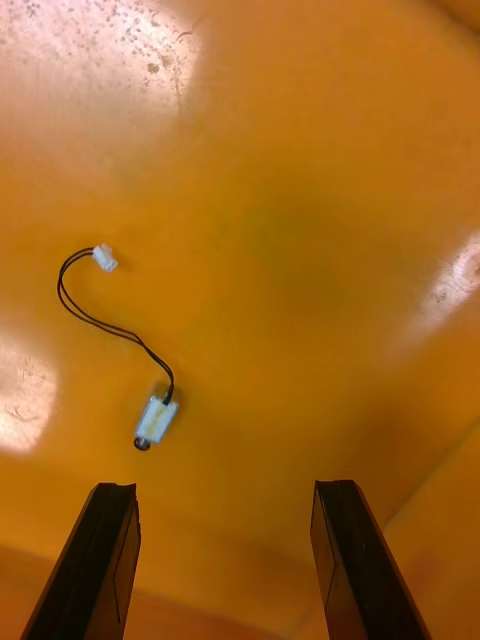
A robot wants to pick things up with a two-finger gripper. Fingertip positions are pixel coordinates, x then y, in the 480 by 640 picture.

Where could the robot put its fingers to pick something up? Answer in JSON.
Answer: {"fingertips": [[118, 394], [197, 424]]}

